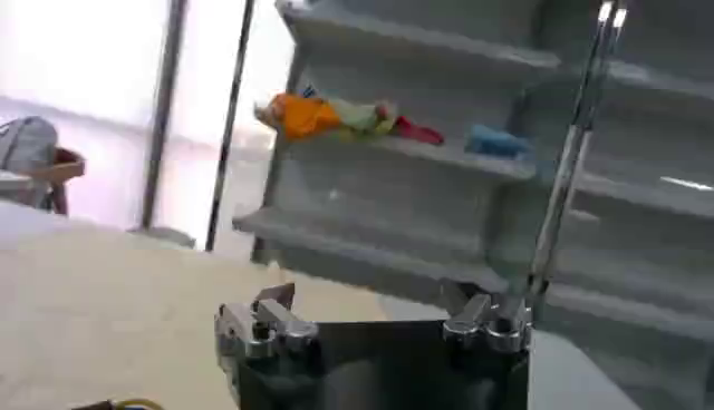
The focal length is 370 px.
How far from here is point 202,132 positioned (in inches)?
71.49

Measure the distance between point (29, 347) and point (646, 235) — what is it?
1727mm

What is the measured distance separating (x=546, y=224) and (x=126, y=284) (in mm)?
1066

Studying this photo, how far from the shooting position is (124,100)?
1.876m

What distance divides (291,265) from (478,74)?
1.057 meters

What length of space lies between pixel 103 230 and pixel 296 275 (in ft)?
1.126

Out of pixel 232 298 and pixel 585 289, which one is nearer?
pixel 232 298

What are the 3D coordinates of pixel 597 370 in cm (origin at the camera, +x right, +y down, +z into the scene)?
(30.9, 20.7, 47.9)

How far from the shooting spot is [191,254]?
0.593 meters

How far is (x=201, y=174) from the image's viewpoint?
1.840 meters

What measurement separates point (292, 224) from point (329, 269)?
38.9cm

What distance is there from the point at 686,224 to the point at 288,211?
1.488 meters

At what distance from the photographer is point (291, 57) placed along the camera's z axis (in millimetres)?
1578

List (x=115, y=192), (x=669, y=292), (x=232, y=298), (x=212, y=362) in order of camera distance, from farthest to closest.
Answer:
(x=115, y=192) > (x=669, y=292) > (x=232, y=298) > (x=212, y=362)

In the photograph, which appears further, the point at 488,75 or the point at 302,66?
the point at 302,66

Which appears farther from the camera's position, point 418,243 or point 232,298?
point 418,243

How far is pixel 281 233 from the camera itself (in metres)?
1.168

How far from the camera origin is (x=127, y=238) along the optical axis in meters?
0.605

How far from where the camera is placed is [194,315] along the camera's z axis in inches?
16.11

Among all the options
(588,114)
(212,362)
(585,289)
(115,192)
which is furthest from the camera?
(115,192)

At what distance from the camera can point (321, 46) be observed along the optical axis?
4.889ft

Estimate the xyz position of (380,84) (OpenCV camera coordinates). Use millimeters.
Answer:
(78, -515, 1486)

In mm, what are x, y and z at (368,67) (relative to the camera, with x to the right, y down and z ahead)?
(29, -582, 1483)
